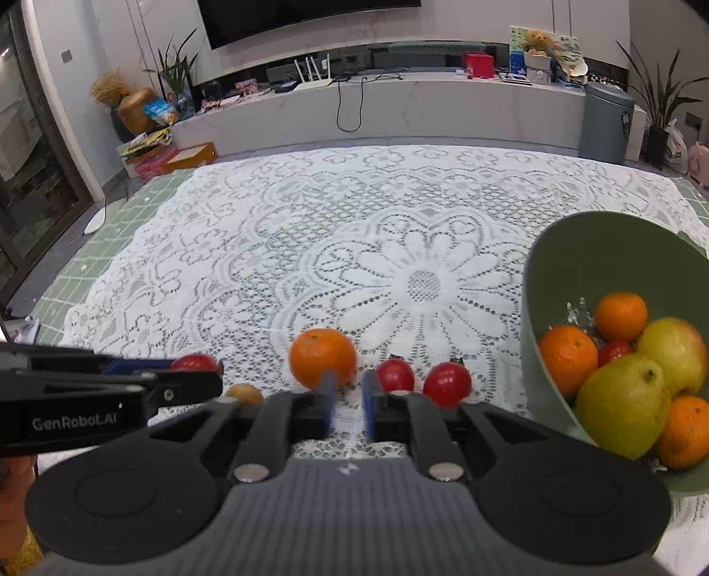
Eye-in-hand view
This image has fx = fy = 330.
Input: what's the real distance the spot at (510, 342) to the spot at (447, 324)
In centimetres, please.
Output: Straight line: 5 cm.
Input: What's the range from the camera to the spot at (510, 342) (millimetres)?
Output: It's roughly 224 mm from the lens.
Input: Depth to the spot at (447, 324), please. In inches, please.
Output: Maybe 10 in.
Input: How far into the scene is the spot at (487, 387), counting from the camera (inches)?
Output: It's roughly 8 in from the lens.
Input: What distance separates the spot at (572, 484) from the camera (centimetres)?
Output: Approximately 4 cm.
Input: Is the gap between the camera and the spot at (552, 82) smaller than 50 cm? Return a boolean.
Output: False
